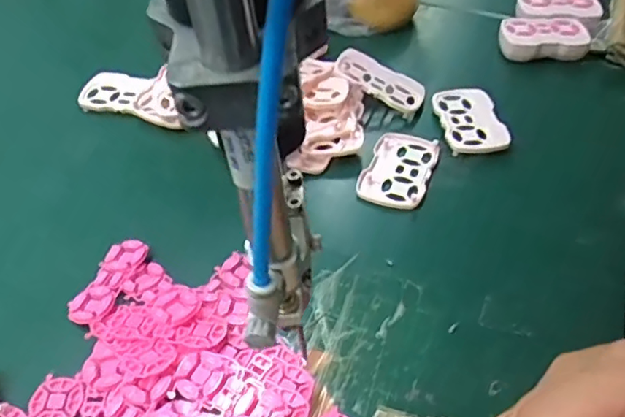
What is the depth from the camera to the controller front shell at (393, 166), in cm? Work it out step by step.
Edge pixels: (410, 134), (383, 207)
Real size across the view ≈ 6.5 cm
Apparent size = √((410 - 383)² + (207 - 134)²) = 78 px
Focal length ≈ 560 px
Depth = focal length · real size / apparent size = 560 · 6.5 / 78 = 46.7 cm
